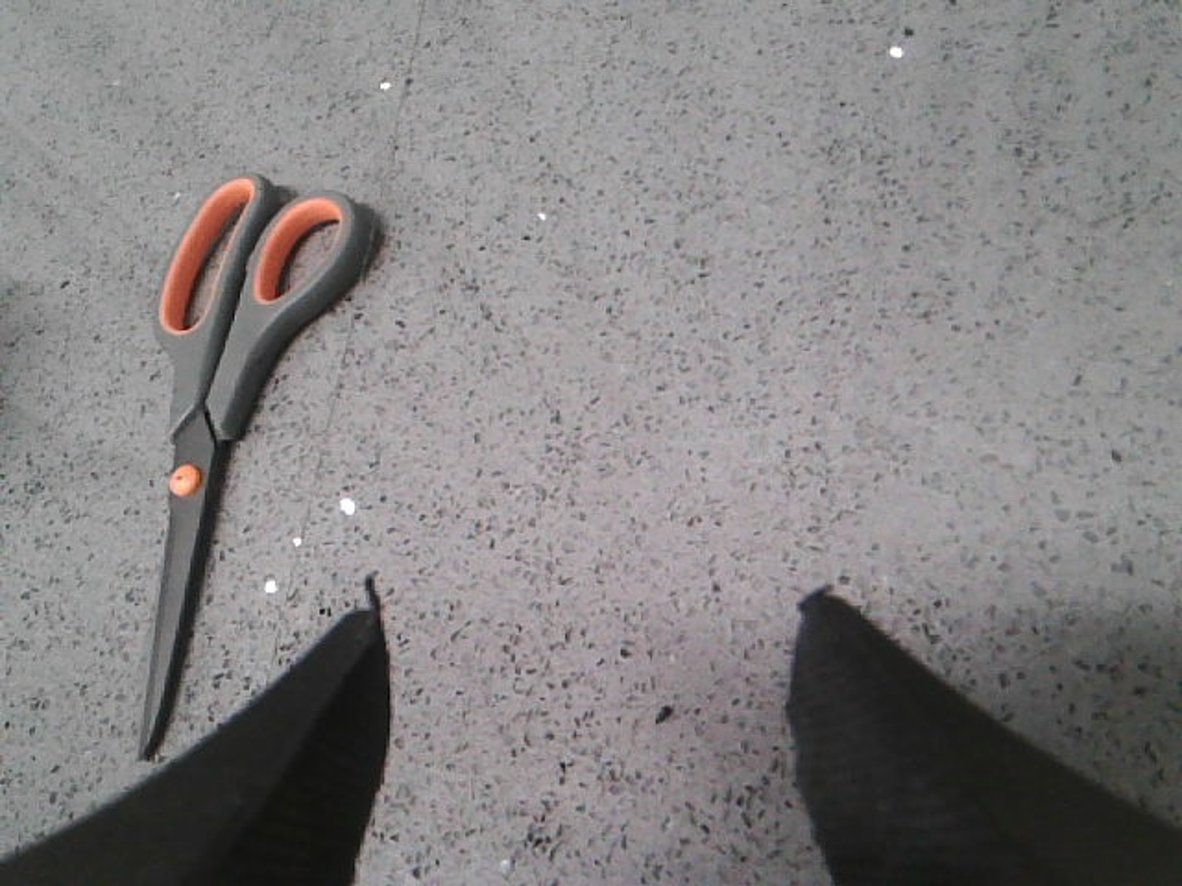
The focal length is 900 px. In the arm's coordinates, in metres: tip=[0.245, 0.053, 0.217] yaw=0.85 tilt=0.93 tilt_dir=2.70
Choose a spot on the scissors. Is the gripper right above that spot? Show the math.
Scissors: at (222, 390)
Going straight down, the gripper lands at: (769, 783)
Error right in the image ≈ -0.160 m
Error up in the image ≈ 0.130 m
Image right, in the arm's axes = (cos(yaw), sin(yaw)) = (cos(0.85), sin(0.85)) = (0.660, 0.751)
Image up, in the arm's axes = (-sin(yaw), cos(yaw)) = (-0.751, 0.660)
Move = error right × image right + error up × image up = -0.160 × (0.660, 0.751) + 0.130 × (-0.751, 0.660) = (-0.203, -0.034) m
Target = tip + move = (0.245, 0.053) + (-0.203, -0.034) = (0.042, 0.019) m
Distance to move = √((-0.203)² + (-0.034)²) = 0.206 m
Lined up (within 0.02 m)? 0.206 ≥ 0.02, so no
